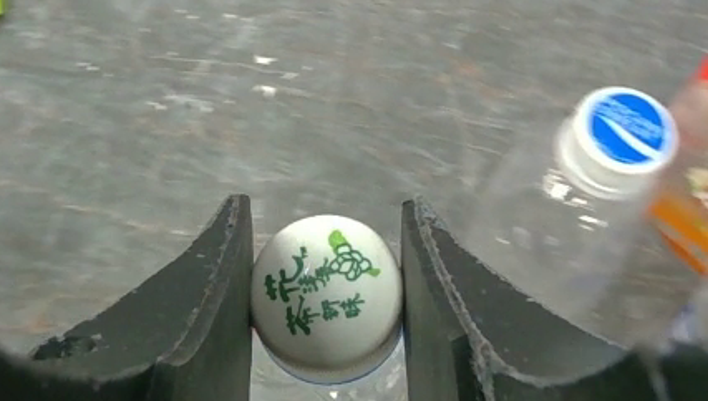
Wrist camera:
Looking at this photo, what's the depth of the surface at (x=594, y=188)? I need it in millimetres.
I'd estimate 224 millimetres.
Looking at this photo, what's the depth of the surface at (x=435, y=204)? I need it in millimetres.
I'd estimate 433 millimetres.
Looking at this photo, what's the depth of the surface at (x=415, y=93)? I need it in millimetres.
I'd estimate 465 millimetres.
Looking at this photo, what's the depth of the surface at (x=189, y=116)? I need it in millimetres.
I'd estimate 463 millimetres.
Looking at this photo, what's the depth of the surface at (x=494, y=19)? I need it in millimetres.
I'd estimate 488 millimetres.
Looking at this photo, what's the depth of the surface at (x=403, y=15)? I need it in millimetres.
I'd estimate 490 millimetres.
